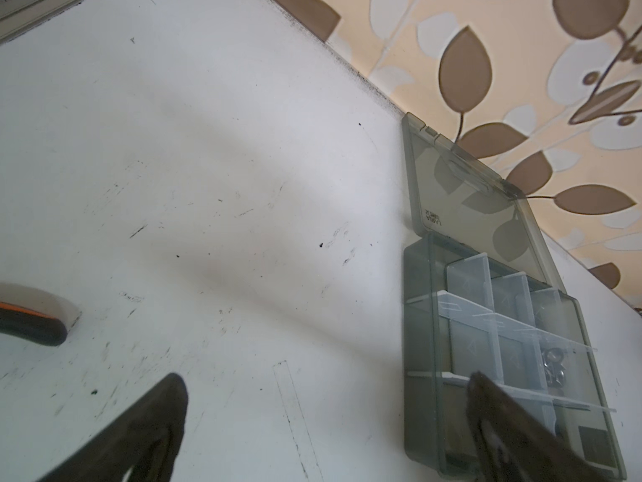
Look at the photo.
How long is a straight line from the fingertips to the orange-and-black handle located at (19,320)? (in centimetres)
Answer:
The orange-and-black handle located at (19,320) is located 17.3 centimetres from the end effector's fingertips.
